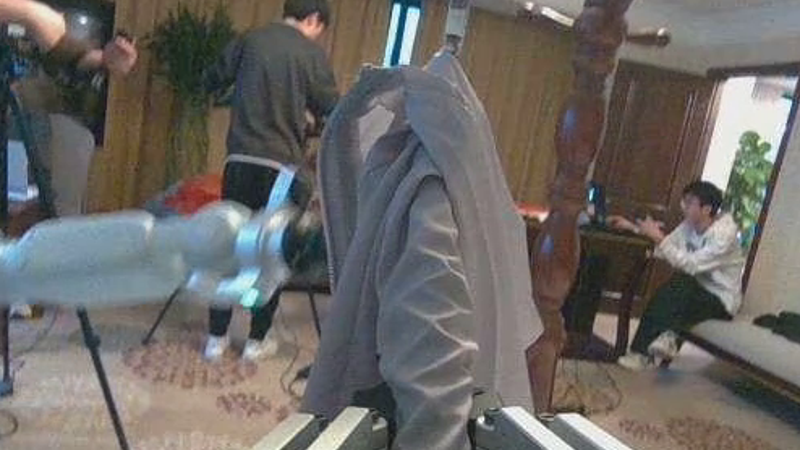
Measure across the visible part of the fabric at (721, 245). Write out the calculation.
True span ≈ 38.5 cm
Endpoints: (696, 279), (736, 228)
Span in the image = sqrt((736 - 696)^2 + (279 - 228)^2) = 65 px
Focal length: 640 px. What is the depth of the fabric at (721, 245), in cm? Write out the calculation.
Depth = focal length * true span / span in the image = 640 * 38.5 / 65 = 379.1 cm
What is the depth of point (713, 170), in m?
5.180
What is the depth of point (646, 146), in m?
5.096
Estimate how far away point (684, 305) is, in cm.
382.2
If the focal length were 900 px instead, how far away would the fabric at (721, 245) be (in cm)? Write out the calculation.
Depth = focal length * true span / span in the image = 900 * 38.5 / 65 = 533.1 cm
